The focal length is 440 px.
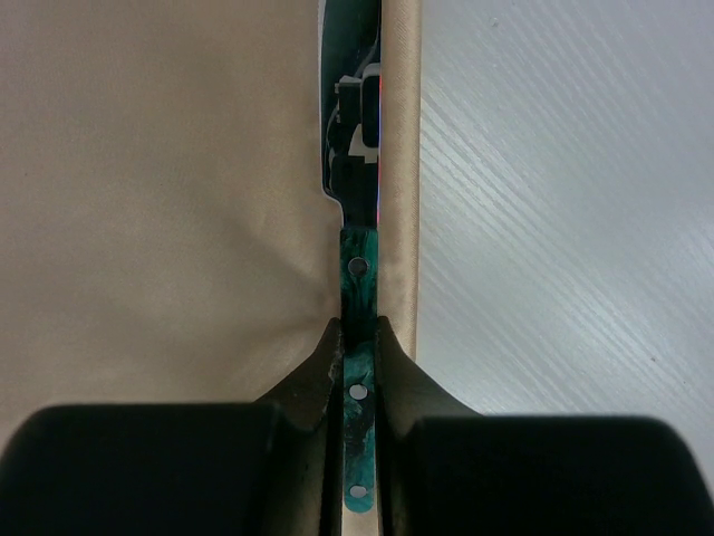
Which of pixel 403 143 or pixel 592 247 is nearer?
pixel 403 143

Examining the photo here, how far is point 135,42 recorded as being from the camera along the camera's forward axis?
11.8 centimetres

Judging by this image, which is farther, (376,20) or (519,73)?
(519,73)

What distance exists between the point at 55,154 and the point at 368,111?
90mm

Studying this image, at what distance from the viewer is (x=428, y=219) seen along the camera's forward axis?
0.150m

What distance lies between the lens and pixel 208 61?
12.2 cm

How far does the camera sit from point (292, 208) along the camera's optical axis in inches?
5.51

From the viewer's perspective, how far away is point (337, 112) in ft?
0.399

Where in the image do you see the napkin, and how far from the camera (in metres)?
(156, 202), 0.132 metres

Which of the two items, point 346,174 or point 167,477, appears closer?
point 167,477

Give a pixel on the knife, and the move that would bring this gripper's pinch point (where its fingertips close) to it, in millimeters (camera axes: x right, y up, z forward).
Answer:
(357, 261), offset (0, 21, -15)

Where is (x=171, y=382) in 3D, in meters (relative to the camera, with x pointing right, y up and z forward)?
(-0.067, -0.039, 0.152)

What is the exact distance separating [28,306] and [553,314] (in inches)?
7.24

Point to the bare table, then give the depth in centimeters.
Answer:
(558, 225), 16.0 centimeters

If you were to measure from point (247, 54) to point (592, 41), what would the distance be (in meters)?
0.110

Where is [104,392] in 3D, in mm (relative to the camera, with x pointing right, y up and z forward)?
(-89, -42, 148)

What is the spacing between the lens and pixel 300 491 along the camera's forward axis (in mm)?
40

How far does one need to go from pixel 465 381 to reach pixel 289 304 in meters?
0.078

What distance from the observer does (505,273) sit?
16.2cm

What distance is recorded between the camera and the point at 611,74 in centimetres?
14.5
